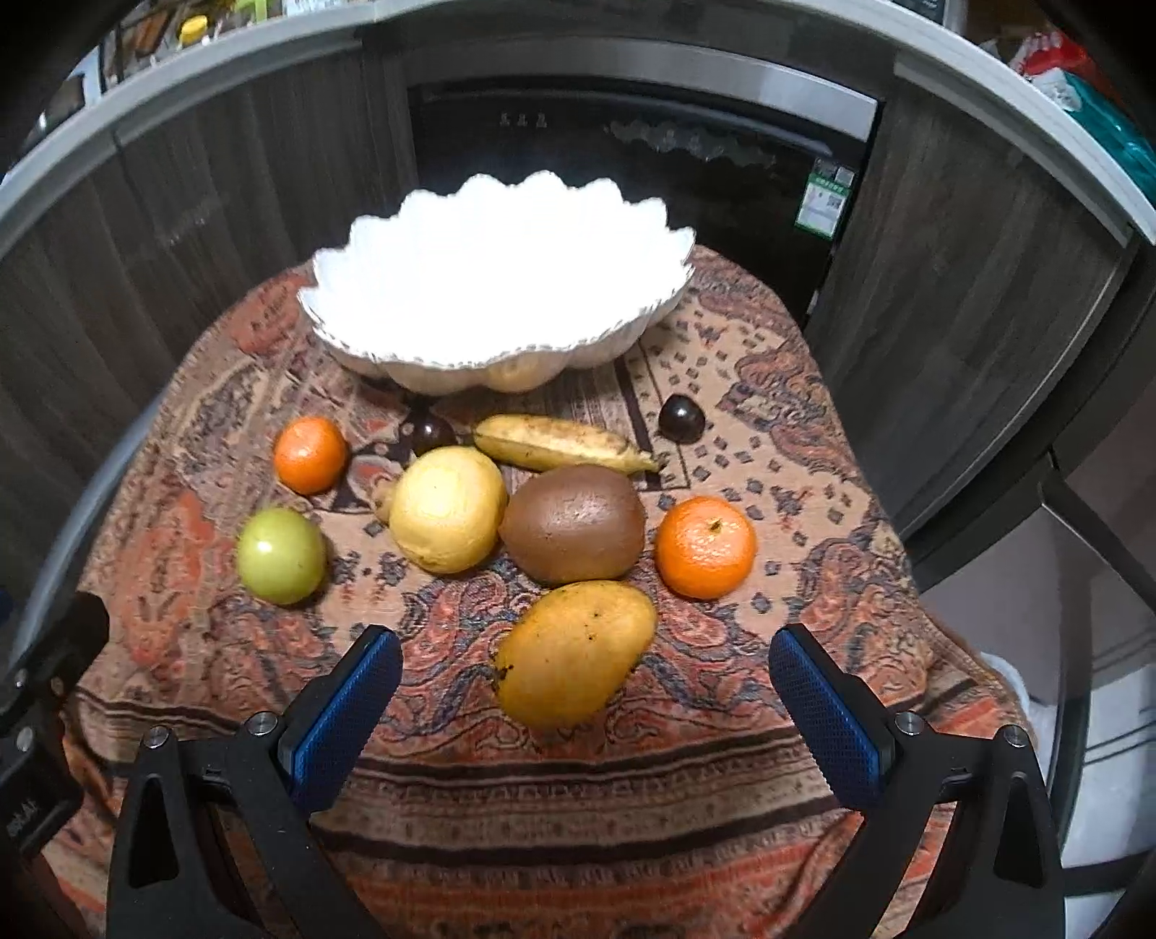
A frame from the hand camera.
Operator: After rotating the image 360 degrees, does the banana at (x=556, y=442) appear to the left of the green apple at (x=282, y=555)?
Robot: no
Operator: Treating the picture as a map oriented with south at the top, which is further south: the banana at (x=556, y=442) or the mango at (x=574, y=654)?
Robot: the banana
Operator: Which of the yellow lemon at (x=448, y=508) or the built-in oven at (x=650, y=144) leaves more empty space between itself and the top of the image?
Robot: the yellow lemon
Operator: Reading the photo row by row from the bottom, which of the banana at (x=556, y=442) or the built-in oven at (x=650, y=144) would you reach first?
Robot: the banana
